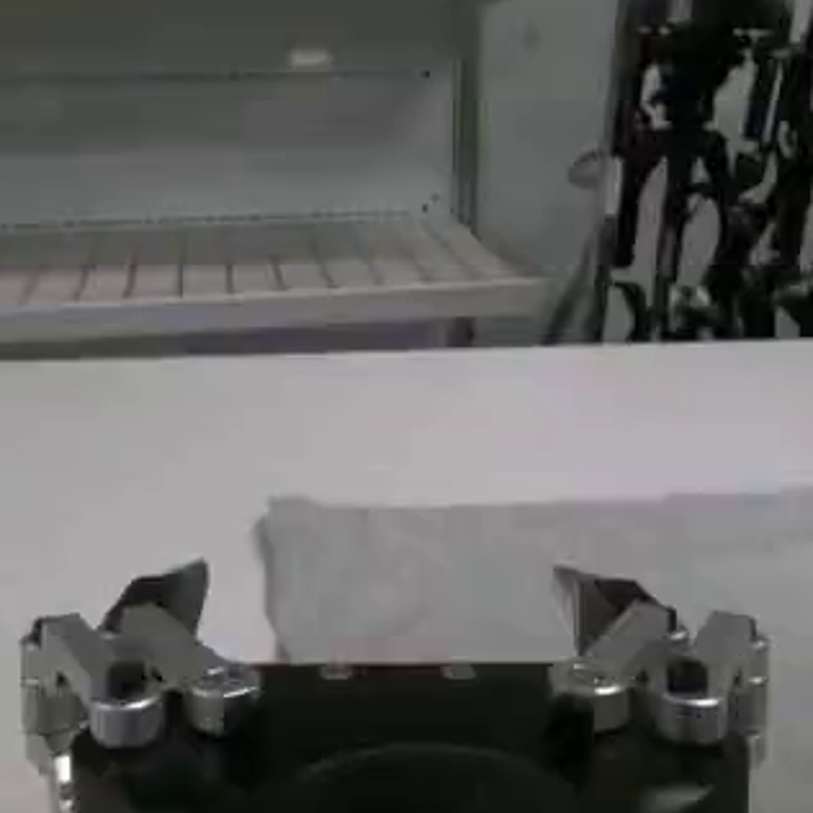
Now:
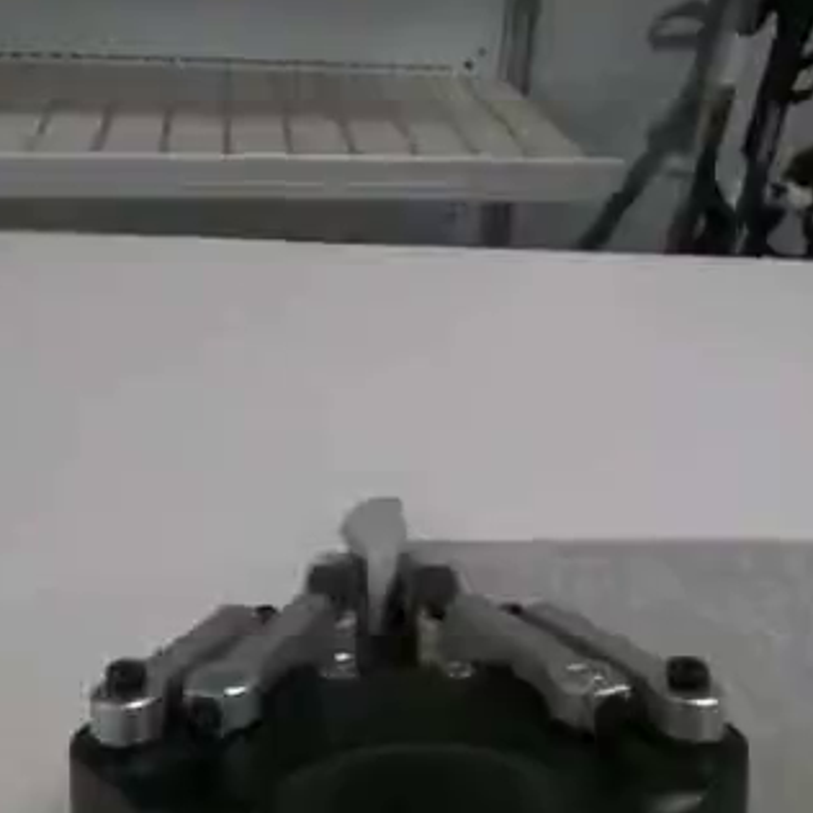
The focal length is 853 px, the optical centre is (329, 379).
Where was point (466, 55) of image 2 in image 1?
[423, 200]
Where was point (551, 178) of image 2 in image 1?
[490, 296]
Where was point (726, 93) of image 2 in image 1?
[612, 224]
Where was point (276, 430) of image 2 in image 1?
[275, 463]
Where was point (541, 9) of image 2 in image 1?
[480, 161]
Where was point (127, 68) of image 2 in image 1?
[144, 230]
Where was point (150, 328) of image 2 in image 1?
[190, 412]
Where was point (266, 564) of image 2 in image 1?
[272, 528]
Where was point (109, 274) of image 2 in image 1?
[158, 381]
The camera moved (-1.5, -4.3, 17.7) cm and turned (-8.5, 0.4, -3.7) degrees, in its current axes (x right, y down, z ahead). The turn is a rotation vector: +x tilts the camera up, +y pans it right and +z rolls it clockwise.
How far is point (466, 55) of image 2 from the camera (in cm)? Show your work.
Match in image 1: (423, 200)
Lens distortion: small
Corrected for the turn = (423, 200) rotated by (8.5, -0.4, 3.7) degrees = (437, 70)
Disparity in x = 437 - 466 = -29 px
Pixels from centre = 437 - 329 = 108 px
Depth = (focal length · move right - pixels from centre · move ahead) / disparity = (853 · (-1.5) - 108 · 17.7) / (-29) = (-1279.5 - 1911.6) / (-29) = -3191.1 / (-29) = 110.0 cm
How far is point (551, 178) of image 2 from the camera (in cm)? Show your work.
Match in image 1: (490, 296)
Lens distortion: small
Corrected for the turn = (490, 296) rotated by (8.5, -0.4, 3.7) degrees = (497, 176)
Disparity in x = 497 - 551 = -54 px
Pixels from centre = 497 - 329 = 168 px
Depth = (focal length · move right - pixels from centre · move ahead) / disparity = (853 · (-1.5) - 168 · 17.7) / (-54) = (-1279.5 - 2973.6) / (-54) = -4253.1 / (-54) = 78.8 cm
